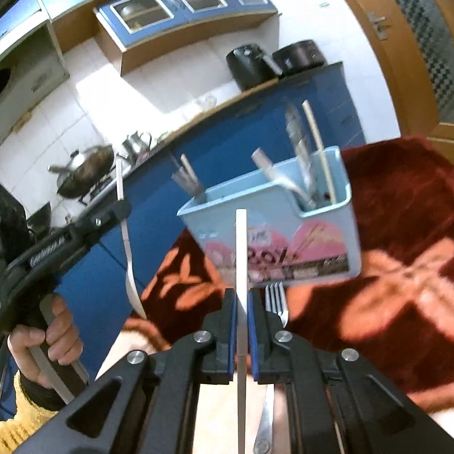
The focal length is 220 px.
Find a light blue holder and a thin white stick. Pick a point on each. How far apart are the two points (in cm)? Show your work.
Light blue holder: at (295, 245), depth: about 20.6 cm
Thin white stick: at (322, 154), depth: about 19.4 cm
Offset in the image plane: about 9.5 cm
Depth offset = 20.6 - 19.4 = 1.2 cm
Total distance = sqrt(offset in the image plane^2 + depth offset^2) = sqrt(9.5^2 + 1.2^2) = 9.6 cm
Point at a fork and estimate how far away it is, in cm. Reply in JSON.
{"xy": [275, 298], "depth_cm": 22.9}
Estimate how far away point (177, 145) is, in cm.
67.9
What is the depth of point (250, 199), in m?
0.193
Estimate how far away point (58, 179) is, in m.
0.634
